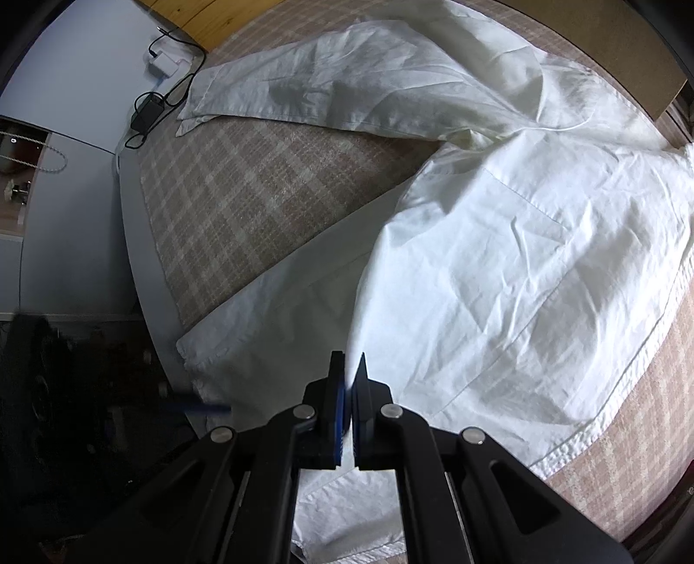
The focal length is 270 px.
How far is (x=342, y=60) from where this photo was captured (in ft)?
0.524

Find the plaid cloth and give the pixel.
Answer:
[243,203]

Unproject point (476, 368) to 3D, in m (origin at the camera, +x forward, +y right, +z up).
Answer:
(0.135, 0.075, -0.045)

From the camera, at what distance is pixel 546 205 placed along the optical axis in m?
0.119

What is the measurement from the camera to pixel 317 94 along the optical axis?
187 mm

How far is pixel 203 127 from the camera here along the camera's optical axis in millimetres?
251

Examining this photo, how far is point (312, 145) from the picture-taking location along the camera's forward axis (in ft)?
0.679

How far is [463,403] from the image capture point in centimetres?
13.6

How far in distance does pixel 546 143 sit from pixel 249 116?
0.270m

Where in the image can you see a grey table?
(139, 242)

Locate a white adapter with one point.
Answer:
[167, 60]

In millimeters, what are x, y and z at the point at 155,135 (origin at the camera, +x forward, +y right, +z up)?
(287, -298, 243)

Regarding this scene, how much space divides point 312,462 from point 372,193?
17.9cm

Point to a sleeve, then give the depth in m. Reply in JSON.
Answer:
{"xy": [303, 87], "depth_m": 0.192}

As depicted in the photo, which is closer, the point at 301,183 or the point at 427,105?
the point at 427,105

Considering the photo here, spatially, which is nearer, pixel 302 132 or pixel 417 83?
pixel 417 83

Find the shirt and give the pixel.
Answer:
(498, 260)

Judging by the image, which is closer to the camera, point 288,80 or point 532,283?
point 532,283

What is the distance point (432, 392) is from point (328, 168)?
0.181 m

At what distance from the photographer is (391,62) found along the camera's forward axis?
0.488 ft

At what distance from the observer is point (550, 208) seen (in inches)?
4.64
